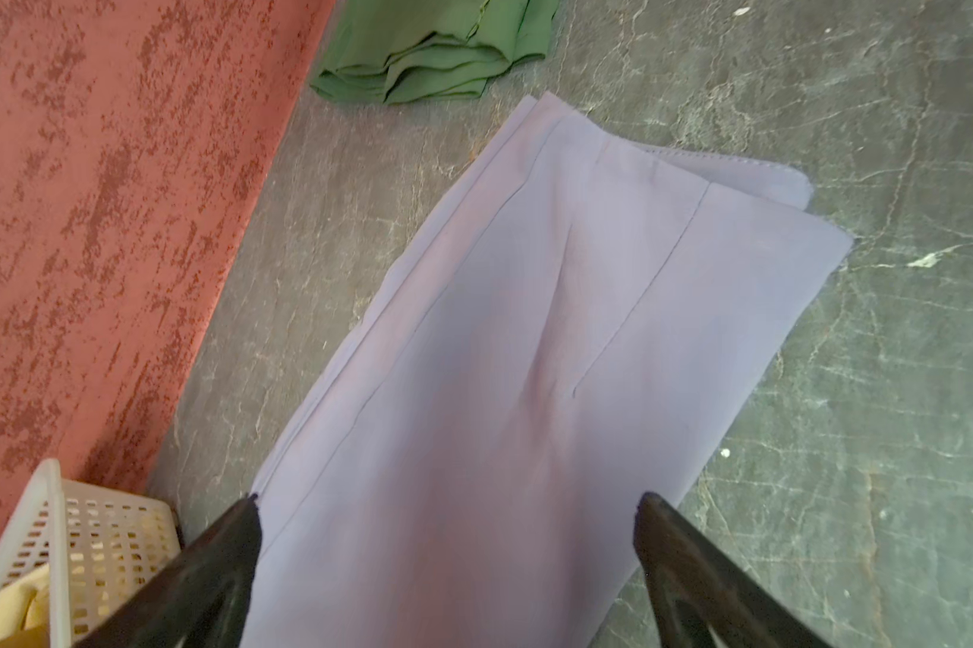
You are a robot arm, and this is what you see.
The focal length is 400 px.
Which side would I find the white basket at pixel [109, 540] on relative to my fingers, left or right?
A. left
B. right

A

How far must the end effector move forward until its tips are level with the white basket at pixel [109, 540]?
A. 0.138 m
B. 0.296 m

A

